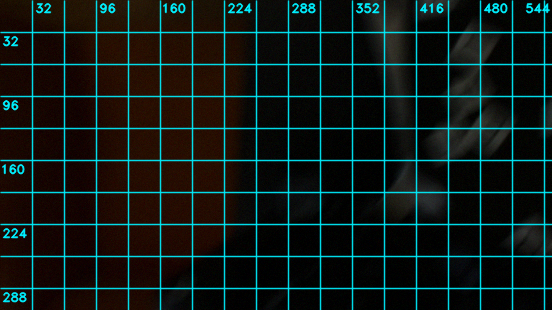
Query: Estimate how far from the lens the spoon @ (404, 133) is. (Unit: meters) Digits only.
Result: 0.188
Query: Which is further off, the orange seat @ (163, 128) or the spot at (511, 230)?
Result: orange seat @ (163, 128)
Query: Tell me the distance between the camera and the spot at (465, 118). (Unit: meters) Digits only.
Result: 0.187
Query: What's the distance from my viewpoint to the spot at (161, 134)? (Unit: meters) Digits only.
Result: 0.663
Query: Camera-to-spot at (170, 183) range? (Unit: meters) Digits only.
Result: 0.670
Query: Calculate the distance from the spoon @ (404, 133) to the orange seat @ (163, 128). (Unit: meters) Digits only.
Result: 0.569
